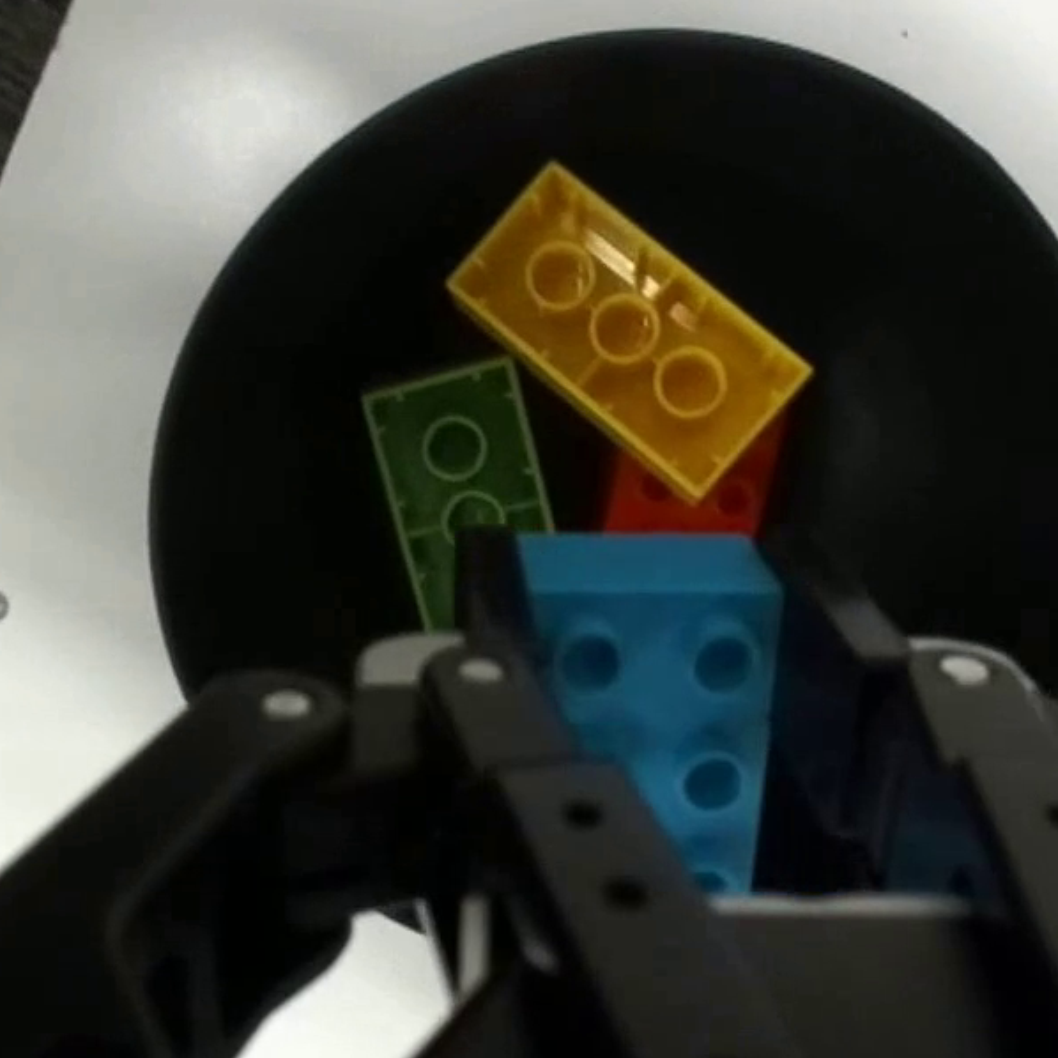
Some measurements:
Question: If the true camera distance of the green brick located at (x=460, y=485) were mistakenly recorded as the distance of the blue brick located at (x=655, y=609), would the recorded value for the blue brick located at (x=655, y=609) be too low or too high?
A) too low B) too high
Answer: B)

Question: Which way, left or right in the camera's view, would the green brick located at (x=460, y=485) move if kicked on the side turned away from the blue brick located at (x=655, y=609)?
A) left B) right
Answer: B)

Question: Numbering the items starting from the image's right edge, which gets number 1, the shiny yellow brick located at (x=628, y=326) or the green brick located at (x=460, y=485)?
A) the green brick B) the shiny yellow brick
Answer: B)

Question: If the image were displayed upside down on a monitor, which of the blue brick located at (x=655, y=609) or the shiny yellow brick located at (x=628, y=326) would a viewer see further down the screen?
A) the blue brick B) the shiny yellow brick
Answer: B)

Question: Which of the blue brick located at (x=655, y=609) or the green brick located at (x=460, y=485) could the wrist camera touch with a longer straight move?
A) the green brick B) the blue brick
Answer: A)

Question: Trimming the image from the top edge downward, which of the shiny yellow brick located at (x=628, y=326) or the blue brick located at (x=655, y=609) stays visible longer?
A) the shiny yellow brick B) the blue brick
Answer: B)

